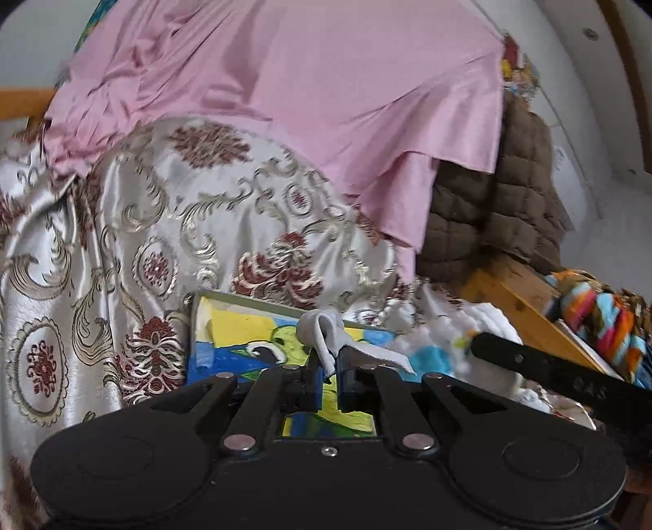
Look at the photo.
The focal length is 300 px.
What's the camera depth reading for the point at (146, 356) in cm?
=> 25.5
Any idea how far the point at (552, 332) is from the patterned satin bedspread at (102, 244) in cm?
=> 82.3
i need the depth for the patterned satin bedspread at (102, 244)
(Unit: cm)
=> 27.7
More than 210 cm between the camera and the point at (389, 109)?
=> No
What's the camera's distance to the point at (168, 294) in cm?
=> 32.9
How far away does the point at (552, 332) sit from the point where this was shot in cm?
=> 54.5
